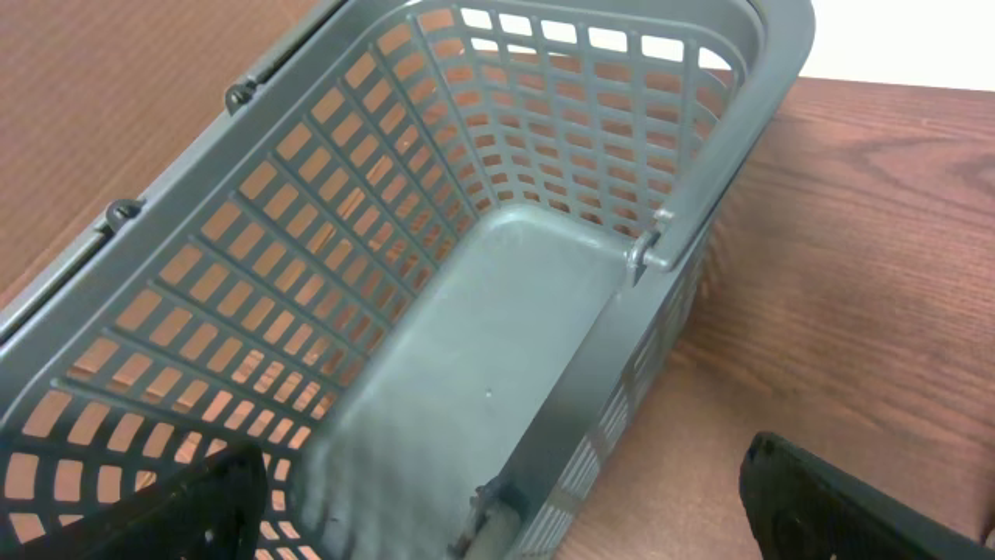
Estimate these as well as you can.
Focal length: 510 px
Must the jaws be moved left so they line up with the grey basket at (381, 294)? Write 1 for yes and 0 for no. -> 1
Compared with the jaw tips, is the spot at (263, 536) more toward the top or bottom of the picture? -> bottom
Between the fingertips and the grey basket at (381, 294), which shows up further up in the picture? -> the grey basket at (381, 294)
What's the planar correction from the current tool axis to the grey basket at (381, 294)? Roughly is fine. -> 11 cm left, then 14 cm down
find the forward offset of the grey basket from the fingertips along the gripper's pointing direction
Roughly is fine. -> 34 cm
